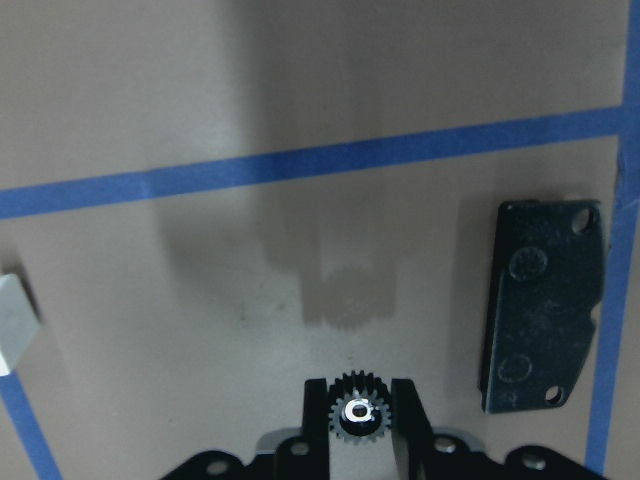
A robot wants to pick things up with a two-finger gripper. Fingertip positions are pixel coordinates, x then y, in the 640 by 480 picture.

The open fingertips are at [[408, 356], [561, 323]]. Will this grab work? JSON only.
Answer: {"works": false, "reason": "finger_hits_object"}

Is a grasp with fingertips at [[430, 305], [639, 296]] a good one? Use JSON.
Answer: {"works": true}

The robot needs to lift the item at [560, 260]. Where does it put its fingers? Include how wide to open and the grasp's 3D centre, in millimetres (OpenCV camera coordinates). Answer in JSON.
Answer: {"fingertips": [[456, 310], [614, 301]], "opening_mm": 64, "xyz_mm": [84, 25, 182]}

